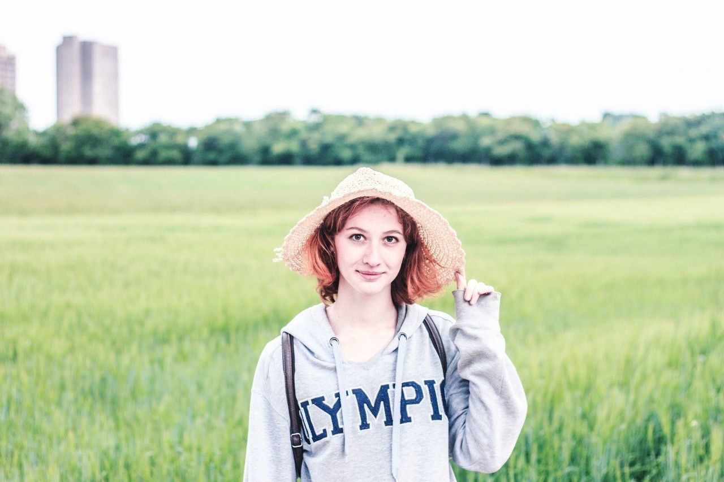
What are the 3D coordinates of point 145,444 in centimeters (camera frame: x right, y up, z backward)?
(-109, -103, -343)

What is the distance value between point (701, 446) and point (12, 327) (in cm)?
542

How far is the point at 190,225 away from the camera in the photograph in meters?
16.7

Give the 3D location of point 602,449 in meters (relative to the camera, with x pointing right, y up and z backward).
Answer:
(1.18, -1.03, -3.35)

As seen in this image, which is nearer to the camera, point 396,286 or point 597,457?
point 396,286

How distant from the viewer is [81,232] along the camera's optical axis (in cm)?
1405

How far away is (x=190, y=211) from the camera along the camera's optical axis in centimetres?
2280

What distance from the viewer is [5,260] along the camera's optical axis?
9.68 meters

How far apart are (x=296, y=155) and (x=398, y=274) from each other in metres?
55.2

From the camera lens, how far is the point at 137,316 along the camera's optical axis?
6.44 m

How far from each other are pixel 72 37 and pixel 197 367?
77.0 meters

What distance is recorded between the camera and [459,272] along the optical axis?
1977 millimetres

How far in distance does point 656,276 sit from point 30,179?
29.9 m

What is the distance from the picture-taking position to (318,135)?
54.8 m

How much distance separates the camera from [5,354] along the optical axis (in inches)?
210

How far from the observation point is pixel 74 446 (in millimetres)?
3568

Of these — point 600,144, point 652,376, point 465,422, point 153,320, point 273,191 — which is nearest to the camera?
point 465,422

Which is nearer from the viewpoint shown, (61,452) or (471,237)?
(61,452)

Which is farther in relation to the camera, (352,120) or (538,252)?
(352,120)

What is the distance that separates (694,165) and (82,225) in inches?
2322

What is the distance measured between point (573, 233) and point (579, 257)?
485 cm

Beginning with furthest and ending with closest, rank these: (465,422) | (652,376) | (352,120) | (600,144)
(600,144), (352,120), (652,376), (465,422)

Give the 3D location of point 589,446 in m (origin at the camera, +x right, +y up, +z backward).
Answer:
(1.11, -1.01, -3.34)
